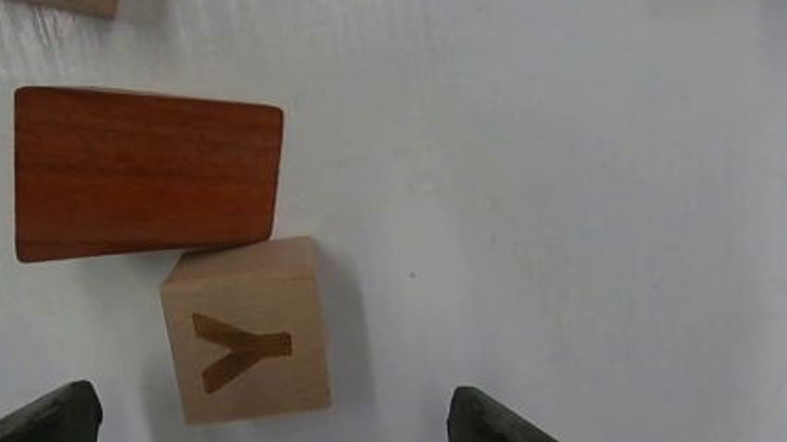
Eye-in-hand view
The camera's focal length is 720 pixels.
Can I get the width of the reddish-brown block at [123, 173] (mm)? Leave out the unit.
29
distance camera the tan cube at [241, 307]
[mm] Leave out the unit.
139
